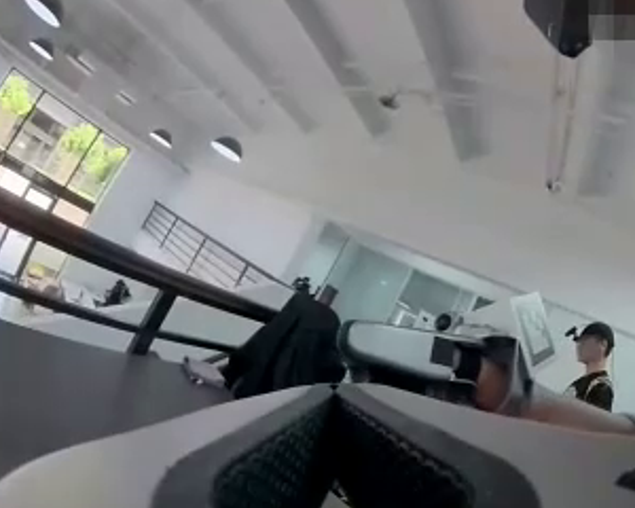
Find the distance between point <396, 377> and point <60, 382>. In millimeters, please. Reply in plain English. It's about 631 mm.
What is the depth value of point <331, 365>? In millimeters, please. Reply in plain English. About 1256 mm from the camera.
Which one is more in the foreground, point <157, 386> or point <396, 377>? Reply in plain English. Point <396, 377> sits closer.
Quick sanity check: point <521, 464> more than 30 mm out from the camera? yes
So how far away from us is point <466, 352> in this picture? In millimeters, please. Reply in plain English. The depth is 246 mm.
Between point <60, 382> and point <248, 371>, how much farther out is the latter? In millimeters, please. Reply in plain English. Close to 594 mm.
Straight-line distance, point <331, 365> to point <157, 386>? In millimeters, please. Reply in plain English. It comes to 702 mm.
